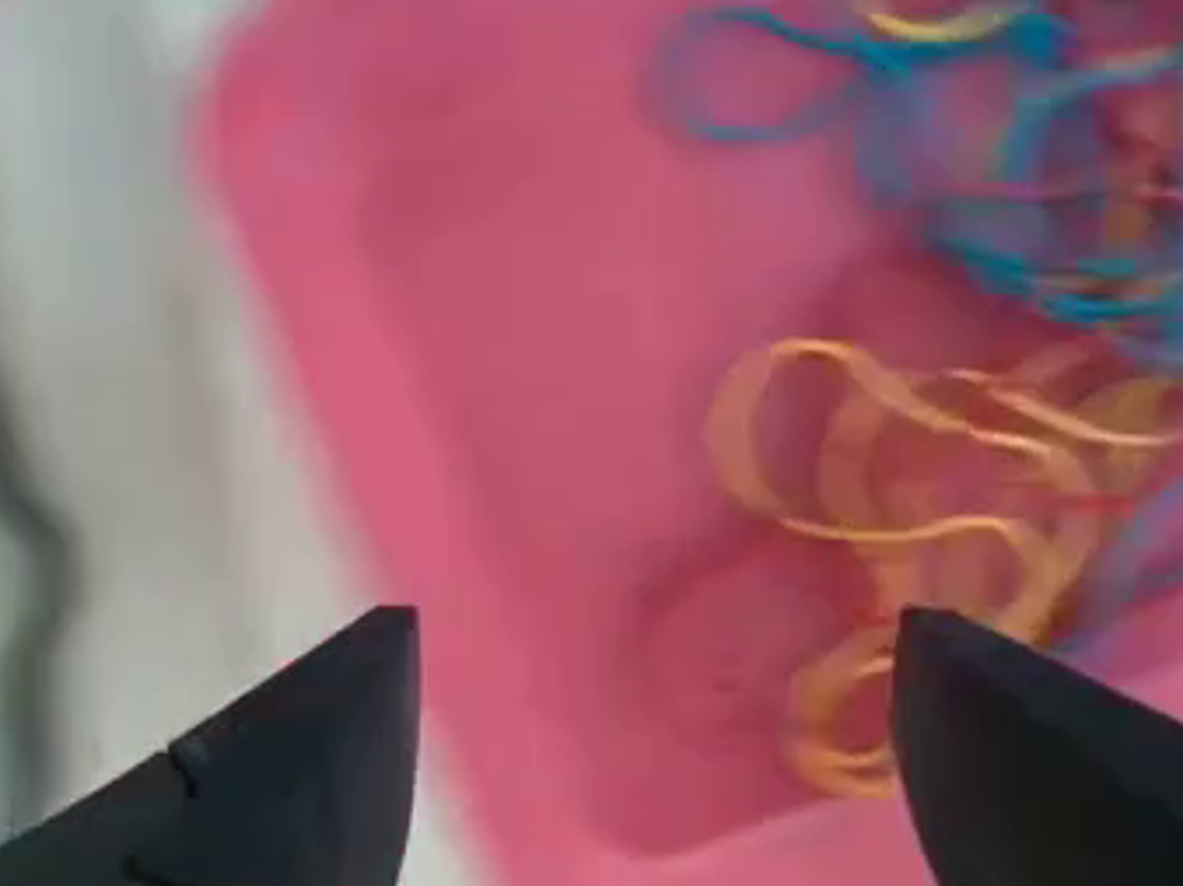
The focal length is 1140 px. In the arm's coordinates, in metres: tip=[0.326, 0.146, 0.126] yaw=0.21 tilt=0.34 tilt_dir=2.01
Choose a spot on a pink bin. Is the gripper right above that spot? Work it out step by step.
Pink bin: pixel (530, 260)
Going straight down, the gripper lands at: (667, 540)
Gap right in the image: about -0.029 m
Gap up in the image: about 0.059 m
Image right, in the arm's axes = (cos(yaw), sin(yaw)) = (cos(0.21), sin(0.21)) = (0.978, 0.208)
Image up, in the arm's axes = (-sin(yaw), cos(yaw)) = (-0.208, 0.978)
Move = gap right * image right + gap up * image up = -0.029 * (0.978, 0.208) + 0.059 * (-0.208, 0.978) = (-0.041, 0.052) m
Target = tip + move = (0.326, 0.146) + (-0.041, 0.052) = (0.285, 0.198) m
Distance to move = sqrt((-0.041)^2 + 0.052^2) = 0.066 m
Lined up (within 0.02 m)? 0.066 >= 0.02, so no
